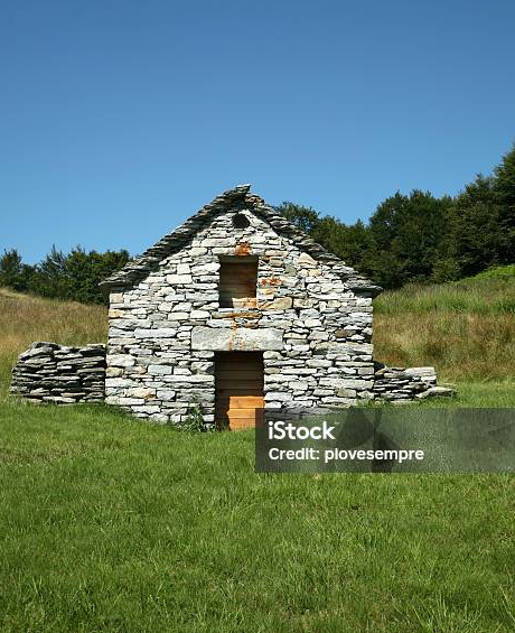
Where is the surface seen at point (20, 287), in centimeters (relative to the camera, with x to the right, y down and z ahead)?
(-2111, -259, 4993)

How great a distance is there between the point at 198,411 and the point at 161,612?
27.9 feet

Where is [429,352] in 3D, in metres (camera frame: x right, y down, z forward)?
(5.83, 1.22, 18.98)

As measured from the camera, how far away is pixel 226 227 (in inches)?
510

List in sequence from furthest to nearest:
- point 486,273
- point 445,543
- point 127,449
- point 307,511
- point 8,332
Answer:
point 486,273 → point 8,332 → point 127,449 → point 307,511 → point 445,543

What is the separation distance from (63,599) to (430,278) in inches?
1575

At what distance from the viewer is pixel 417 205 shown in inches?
1871

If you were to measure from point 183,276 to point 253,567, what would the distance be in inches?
355

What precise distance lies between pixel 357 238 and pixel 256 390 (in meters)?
36.3

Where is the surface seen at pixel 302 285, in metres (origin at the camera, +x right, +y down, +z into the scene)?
(1.03, -0.71, 12.72)

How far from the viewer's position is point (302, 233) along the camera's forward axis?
1288cm

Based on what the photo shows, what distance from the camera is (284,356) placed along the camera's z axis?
491 inches

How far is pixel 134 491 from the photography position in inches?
248

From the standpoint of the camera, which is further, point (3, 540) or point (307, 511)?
point (307, 511)

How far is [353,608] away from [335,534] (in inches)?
46.8

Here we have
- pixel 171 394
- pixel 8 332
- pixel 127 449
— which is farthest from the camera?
pixel 8 332

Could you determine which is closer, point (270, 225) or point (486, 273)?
point (270, 225)

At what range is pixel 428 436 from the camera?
781cm

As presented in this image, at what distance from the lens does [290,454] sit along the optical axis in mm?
7575

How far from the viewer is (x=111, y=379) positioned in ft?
41.4

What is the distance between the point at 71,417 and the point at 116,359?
180cm

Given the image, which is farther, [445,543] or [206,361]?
[206,361]

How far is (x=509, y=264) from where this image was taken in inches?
1324
